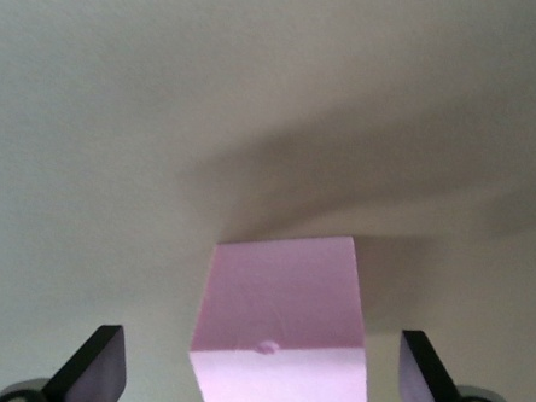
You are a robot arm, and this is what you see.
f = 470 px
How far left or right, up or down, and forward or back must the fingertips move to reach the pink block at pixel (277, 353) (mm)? 5 millimeters right, then 3 millimeters up, then 6 millimeters back
